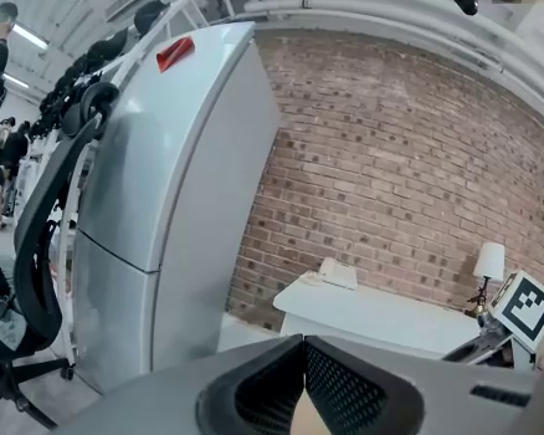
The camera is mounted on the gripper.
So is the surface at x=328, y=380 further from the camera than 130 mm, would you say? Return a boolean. false
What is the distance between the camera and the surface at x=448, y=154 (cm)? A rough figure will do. 78
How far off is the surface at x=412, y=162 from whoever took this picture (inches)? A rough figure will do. 33
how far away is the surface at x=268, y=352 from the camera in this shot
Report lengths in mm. 72
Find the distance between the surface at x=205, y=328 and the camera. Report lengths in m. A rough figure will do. 0.77
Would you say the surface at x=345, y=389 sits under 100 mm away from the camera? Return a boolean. true
